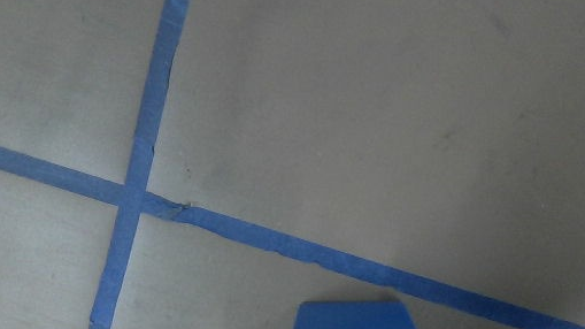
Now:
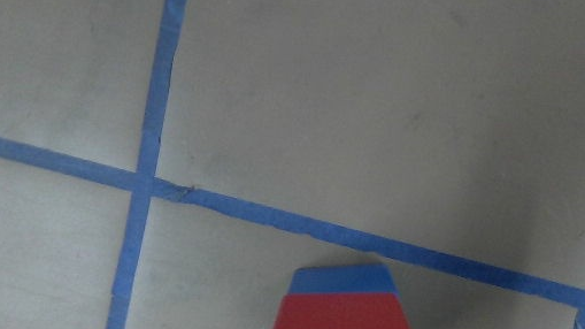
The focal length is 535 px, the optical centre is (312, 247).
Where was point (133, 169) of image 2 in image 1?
[122, 181]
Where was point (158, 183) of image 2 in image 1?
[149, 198]
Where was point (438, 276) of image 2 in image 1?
[462, 318]
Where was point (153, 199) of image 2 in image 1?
[142, 216]
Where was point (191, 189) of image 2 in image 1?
[186, 206]
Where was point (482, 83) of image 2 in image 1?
[523, 102]
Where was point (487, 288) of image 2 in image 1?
out of view
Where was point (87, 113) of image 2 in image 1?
[72, 115]
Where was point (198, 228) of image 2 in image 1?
[192, 251]
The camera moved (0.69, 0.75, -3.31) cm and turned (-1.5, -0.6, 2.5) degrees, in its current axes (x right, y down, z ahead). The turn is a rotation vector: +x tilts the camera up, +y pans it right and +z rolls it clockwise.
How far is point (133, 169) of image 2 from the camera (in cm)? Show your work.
Match in image 1: (122, 181)
Lens distortion: small
Without the rotation = (122, 181) rotated by (1.5, 0.6, -2.5) degrees = (125, 175)
Disparity in x = 125 − 133 = -8 px, too small to triangulate
Depth ≈ 27.0 cm
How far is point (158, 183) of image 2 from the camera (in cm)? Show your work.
Match in image 1: (149, 198)
Lens distortion: small
Without the rotation = (149, 198) rotated by (1.5, 0.6, -2.5) degrees = (152, 191)
Disparity in y = 191 − 183 = 8 px, too small to triangulate
Depth ≈ 27.1 cm
